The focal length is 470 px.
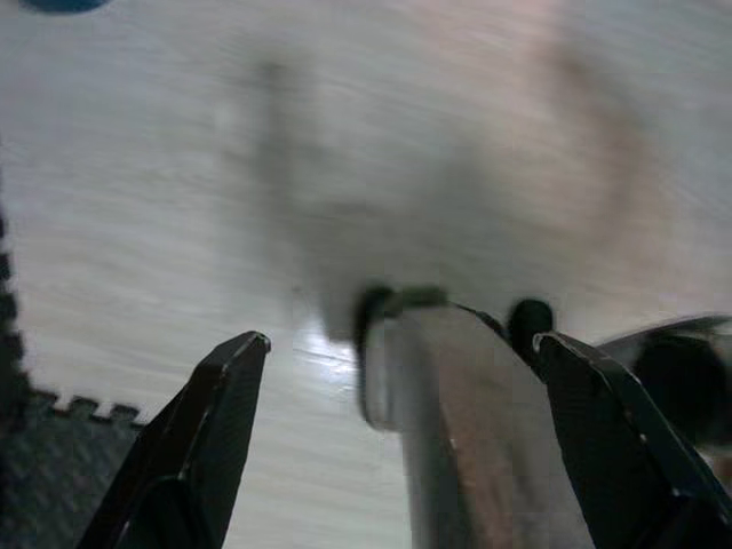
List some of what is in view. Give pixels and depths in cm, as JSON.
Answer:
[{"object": "dark foam mat", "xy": [46, 458], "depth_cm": 62.8}]

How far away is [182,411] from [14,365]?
2.317 feet

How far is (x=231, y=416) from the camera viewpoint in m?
0.085

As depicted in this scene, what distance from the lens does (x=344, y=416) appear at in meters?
0.644

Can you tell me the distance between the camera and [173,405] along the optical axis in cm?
7.8

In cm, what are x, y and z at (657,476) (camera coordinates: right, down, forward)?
(4.2, 2.9, 6.7)

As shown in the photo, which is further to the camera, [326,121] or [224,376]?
[326,121]

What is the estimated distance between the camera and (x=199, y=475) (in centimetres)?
7.0

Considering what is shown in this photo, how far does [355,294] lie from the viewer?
0.639 m

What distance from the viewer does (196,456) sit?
0.229 feet

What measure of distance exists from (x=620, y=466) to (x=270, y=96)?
2.053ft

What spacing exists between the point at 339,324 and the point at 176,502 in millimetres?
577

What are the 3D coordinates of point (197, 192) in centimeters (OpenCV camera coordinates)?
(-23.2, -10.9, 62.4)

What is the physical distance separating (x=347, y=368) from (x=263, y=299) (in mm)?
149

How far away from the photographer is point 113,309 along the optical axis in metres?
0.639

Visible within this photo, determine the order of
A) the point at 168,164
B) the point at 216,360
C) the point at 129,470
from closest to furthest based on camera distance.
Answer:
1. the point at 129,470
2. the point at 216,360
3. the point at 168,164

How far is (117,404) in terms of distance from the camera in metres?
0.634

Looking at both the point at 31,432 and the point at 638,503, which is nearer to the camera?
the point at 638,503
